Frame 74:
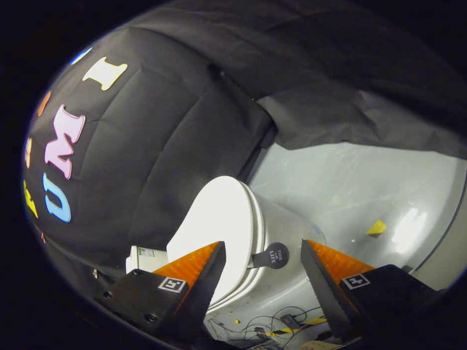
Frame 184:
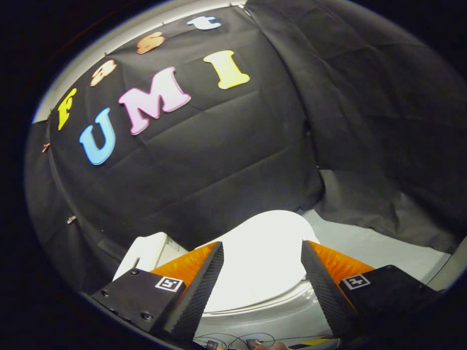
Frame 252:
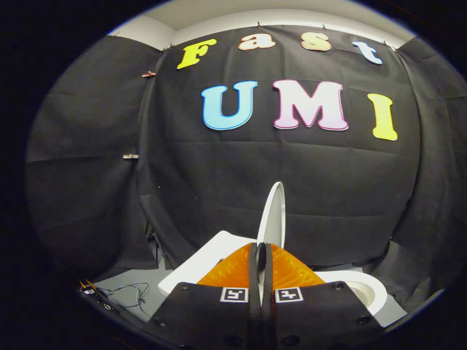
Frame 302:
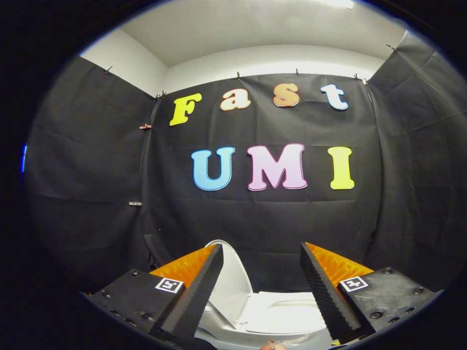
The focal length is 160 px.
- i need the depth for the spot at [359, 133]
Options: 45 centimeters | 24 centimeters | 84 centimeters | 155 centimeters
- 84 centimeters
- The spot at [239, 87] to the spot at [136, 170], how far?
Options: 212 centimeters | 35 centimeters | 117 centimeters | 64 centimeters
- 117 centimeters
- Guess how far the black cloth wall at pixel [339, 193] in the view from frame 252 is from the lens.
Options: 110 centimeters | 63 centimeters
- 63 centimeters
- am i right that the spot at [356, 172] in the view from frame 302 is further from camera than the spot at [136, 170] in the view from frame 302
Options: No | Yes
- No
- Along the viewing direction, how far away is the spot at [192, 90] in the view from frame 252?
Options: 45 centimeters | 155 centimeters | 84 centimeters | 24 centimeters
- 84 centimeters
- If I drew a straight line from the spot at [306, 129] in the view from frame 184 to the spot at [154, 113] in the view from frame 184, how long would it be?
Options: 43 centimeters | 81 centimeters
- 81 centimeters
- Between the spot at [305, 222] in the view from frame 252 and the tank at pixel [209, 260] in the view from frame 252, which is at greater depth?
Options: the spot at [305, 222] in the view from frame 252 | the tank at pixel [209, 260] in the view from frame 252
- the spot at [305, 222] in the view from frame 252
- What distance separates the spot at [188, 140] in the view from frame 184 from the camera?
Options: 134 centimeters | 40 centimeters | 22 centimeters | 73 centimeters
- 73 centimeters
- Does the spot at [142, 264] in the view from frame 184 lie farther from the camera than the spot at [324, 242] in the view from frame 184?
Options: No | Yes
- No
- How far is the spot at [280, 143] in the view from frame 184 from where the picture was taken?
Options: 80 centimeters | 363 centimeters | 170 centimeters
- 80 centimeters
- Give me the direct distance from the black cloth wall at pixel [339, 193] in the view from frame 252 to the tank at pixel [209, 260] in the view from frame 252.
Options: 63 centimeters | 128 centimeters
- 63 centimeters
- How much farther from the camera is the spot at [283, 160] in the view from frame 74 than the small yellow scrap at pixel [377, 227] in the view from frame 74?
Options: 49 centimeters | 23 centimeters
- 49 centimeters
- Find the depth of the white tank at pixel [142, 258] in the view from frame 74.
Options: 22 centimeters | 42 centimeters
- 42 centimeters
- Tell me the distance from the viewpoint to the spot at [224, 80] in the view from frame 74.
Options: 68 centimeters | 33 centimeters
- 68 centimeters
